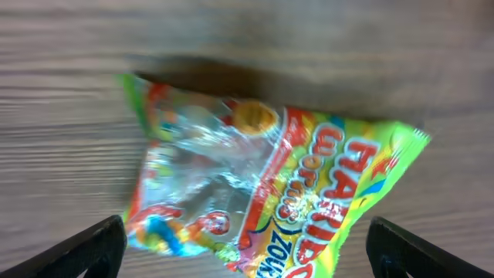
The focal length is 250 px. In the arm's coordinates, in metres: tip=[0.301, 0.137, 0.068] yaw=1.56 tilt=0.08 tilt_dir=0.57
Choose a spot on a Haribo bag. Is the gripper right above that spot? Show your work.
Haribo bag: pixel (269, 177)
Where the gripper would land: (241, 162)
Error right in the image: about 0.016 m
Error up in the image: about -0.010 m
Image right, in the arm's axes = (cos(yaw), sin(yaw)) = (cos(1.56), sin(1.56)) = (0.011, 1.000)
Image up, in the arm's axes = (-sin(yaw), cos(yaw)) = (-1.000, 0.011)
Move = error right * image right + error up * image up = 0.016 * (0.011, 1.000) + (-0.010) * (-1.000, 0.011) = (0.010, 0.016) m
Target = tip + move = (0.301, 0.137) + (0.010, 0.016) = (0.311, 0.153) m
Distance to move = sqrt(0.010^2 + 0.016^2) = 0.019 m
Lined up (within 0.02 m)? 0.019 < 0.02, so yes
